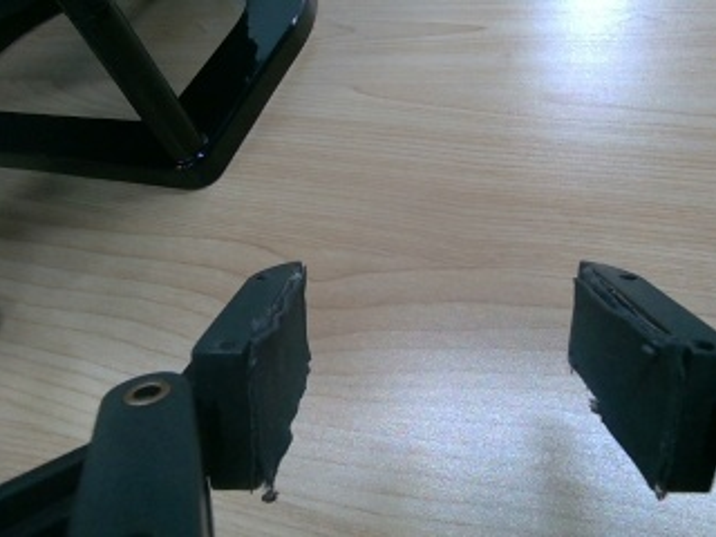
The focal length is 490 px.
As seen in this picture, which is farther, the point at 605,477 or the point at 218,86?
the point at 218,86

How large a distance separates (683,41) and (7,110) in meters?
0.372

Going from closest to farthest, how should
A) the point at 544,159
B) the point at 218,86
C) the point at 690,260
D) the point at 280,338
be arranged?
the point at 280,338, the point at 690,260, the point at 544,159, the point at 218,86

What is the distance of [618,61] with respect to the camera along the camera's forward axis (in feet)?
0.711

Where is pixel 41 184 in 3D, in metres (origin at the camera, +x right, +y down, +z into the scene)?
(-0.158, -0.042, 0.257)

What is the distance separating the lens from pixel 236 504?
0.148 metres

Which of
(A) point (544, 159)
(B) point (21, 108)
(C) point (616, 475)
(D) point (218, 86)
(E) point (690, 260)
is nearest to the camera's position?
(C) point (616, 475)

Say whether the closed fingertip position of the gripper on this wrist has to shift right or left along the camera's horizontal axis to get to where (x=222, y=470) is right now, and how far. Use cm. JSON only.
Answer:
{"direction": "left", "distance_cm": 3.8}

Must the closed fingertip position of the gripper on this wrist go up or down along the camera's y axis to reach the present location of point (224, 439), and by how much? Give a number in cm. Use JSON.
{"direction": "down", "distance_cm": 1.8}

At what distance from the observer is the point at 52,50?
1.103 ft

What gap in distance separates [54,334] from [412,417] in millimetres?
146

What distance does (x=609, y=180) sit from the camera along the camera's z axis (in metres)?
0.182

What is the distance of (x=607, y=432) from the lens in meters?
0.135

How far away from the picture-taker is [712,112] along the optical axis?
0.189 metres

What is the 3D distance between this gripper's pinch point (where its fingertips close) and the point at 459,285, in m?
0.064

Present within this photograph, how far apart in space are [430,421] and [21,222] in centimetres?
21.6

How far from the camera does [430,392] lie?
0.504 feet

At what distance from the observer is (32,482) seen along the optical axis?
0.064 m

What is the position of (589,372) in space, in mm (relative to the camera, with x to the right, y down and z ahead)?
(44, 20, 89)

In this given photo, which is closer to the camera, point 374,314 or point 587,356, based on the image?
point 587,356

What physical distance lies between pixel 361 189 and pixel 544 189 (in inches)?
2.96

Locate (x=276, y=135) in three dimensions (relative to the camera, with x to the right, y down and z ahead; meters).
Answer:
(-0.039, -0.064, 0.239)

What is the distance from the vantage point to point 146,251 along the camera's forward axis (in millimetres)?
215

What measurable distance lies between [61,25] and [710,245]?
0.414 meters

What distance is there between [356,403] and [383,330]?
0.027m

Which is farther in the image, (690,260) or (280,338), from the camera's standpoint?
(690,260)

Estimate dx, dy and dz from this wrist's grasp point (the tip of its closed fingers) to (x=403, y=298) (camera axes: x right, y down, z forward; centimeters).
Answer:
(-0.1, 0.4, 6.3)
